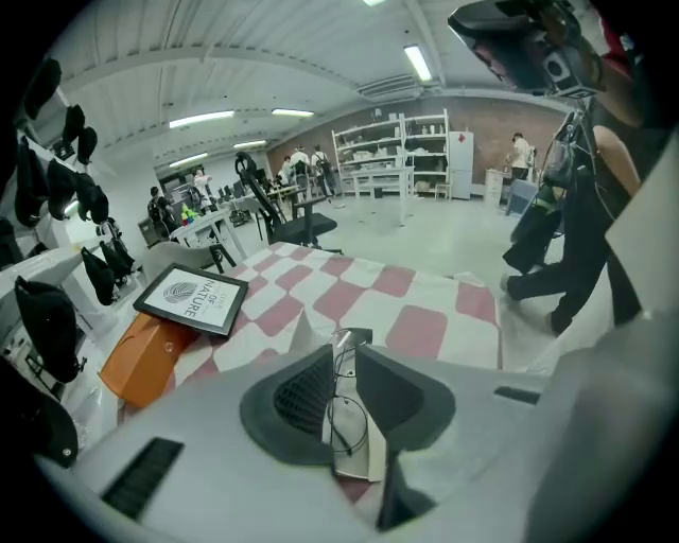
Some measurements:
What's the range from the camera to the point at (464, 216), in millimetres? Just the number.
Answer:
2202
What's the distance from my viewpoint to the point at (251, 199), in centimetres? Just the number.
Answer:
196.1
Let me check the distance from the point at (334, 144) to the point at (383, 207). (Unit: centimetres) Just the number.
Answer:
267.6
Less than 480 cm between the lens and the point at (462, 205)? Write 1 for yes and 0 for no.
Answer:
1
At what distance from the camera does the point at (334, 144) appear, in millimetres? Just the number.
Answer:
3915
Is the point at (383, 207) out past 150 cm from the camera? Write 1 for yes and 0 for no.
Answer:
1
